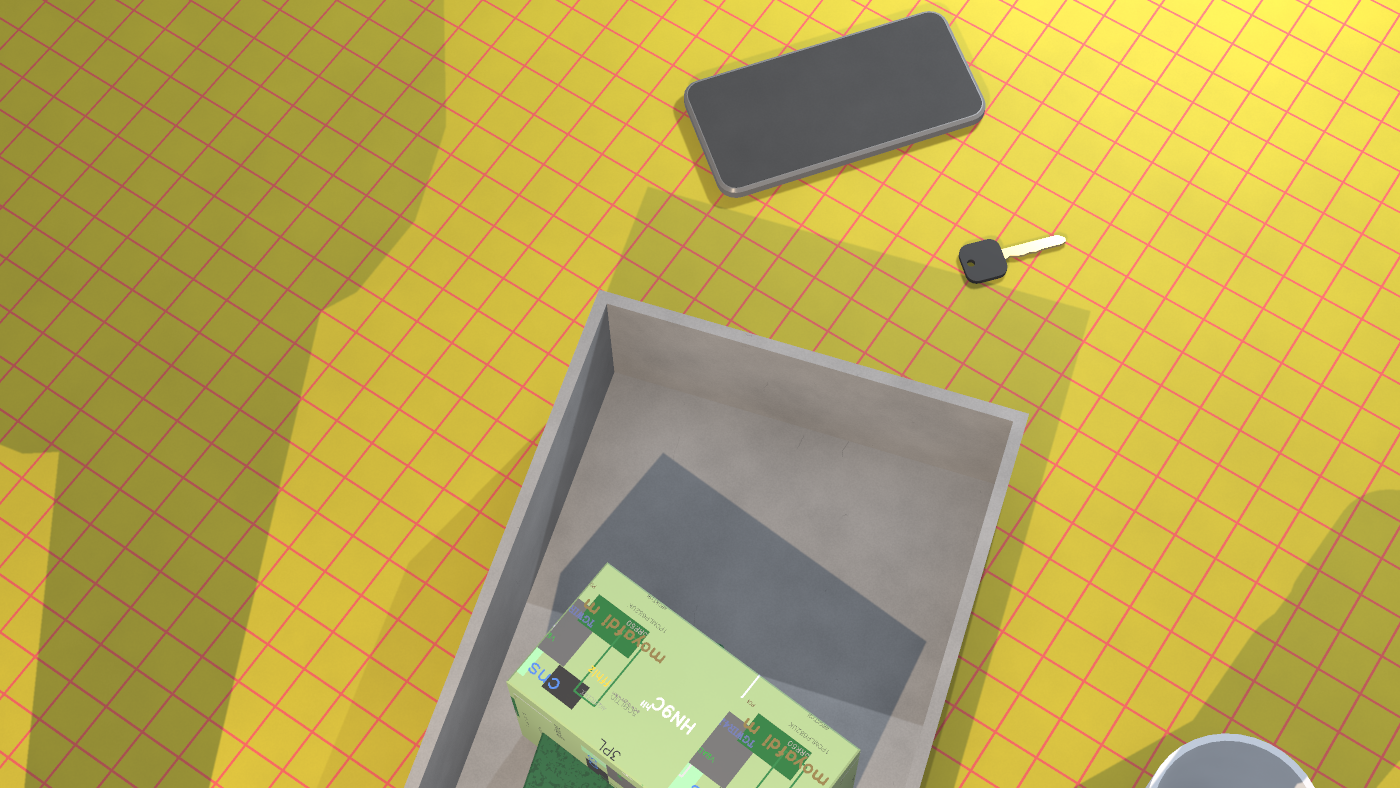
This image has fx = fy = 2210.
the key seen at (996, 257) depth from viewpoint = 1.082 m
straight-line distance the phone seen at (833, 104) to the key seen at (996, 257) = 0.116 m
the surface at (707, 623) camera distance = 1.005 m
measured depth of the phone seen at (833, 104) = 1.114 m
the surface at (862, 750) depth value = 0.979 m
